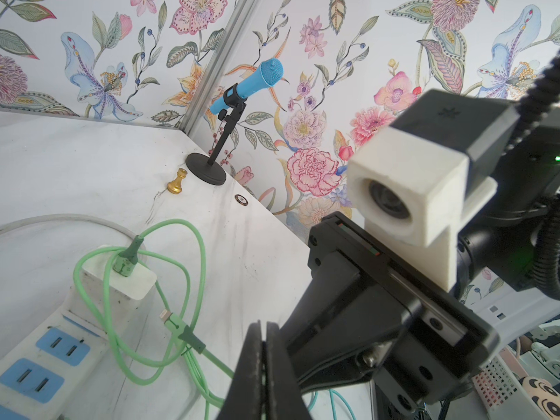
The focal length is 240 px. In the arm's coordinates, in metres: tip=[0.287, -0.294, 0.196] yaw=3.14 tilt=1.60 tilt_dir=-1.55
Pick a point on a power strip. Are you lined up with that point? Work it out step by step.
Power strip: pixel (27, 388)
Where the gripper would land if lowered vertically: (265, 338)
Offset right in the image: about -0.084 m
Offset up in the image: about 0.028 m, after correcting for the viewing angle (in raw pixels, the point is below the landing spot)
Image right, in the arm's axes = (cos(yaw), sin(yaw)) = (cos(3.14), sin(3.14)) = (-1.000, 0.002)
Image up, in the arm's axes = (-sin(yaw), cos(yaw)) = (-0.002, -1.000)
Move = offset right * image right + offset up * image up = -0.084 * (-1.000, 0.002) + 0.028 * (-0.002, -1.000) = (0.084, -0.028) m
New position = tip + move = (0.287, -0.294) + (0.084, -0.028) = (0.371, -0.322) m
Distance to move = sqrt(0.084^2 + (-0.028)^2) = 0.089 m
Lined up (within 0.02 m)? 0.089 >= 0.02, so no
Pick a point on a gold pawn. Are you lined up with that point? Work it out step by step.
Gold pawn: pixel (176, 184)
Where the gripper would land if lowered vertically: (265, 338)
Offset right in the image: about -0.104 m
Offset up in the image: about 0.372 m
Image right, in the arm's axes = (cos(yaw), sin(yaw)) = (cos(3.14), sin(3.14)) = (-1.000, 0.002)
Image up, in the arm's axes = (-sin(yaw), cos(yaw)) = (-0.002, -1.000)
Move = offset right * image right + offset up * image up = -0.104 * (-1.000, 0.002) + 0.372 * (-0.002, -1.000) = (0.103, -0.372) m
New position = tip + move = (0.287, -0.294) + (0.103, -0.372) = (0.390, -0.666) m
Distance to move = sqrt(0.103^2 + (-0.372)^2) = 0.386 m
Lined up (within 0.02 m)? 0.386 >= 0.02, so no
